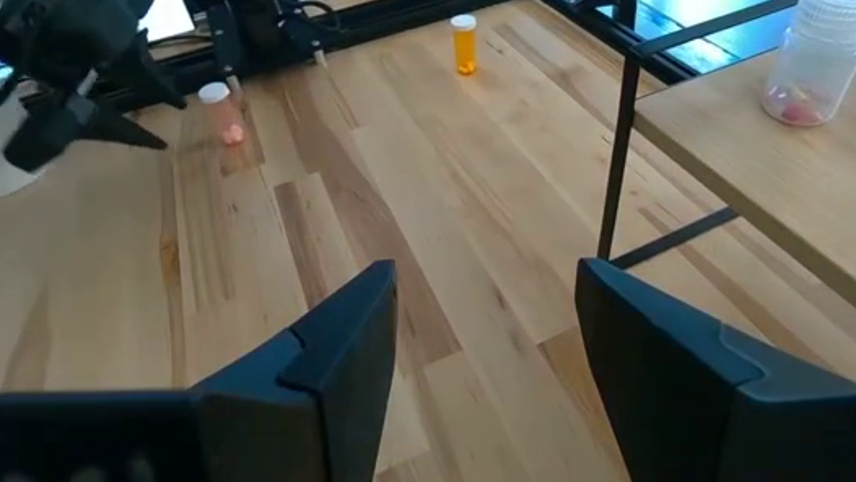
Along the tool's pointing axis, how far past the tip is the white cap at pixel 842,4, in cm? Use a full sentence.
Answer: For the fingertips to be even with the white cap at pixel 842,4, the arm must advance 14.0 cm.
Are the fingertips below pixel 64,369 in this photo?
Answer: No.
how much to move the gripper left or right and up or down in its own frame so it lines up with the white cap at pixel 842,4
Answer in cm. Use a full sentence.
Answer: The in-plane displacement from the gripper axis to the white cap at pixel 842,4 amounts to 15.7 cm right and 5.1 cm up.
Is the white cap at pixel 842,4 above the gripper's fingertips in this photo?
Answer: Yes.
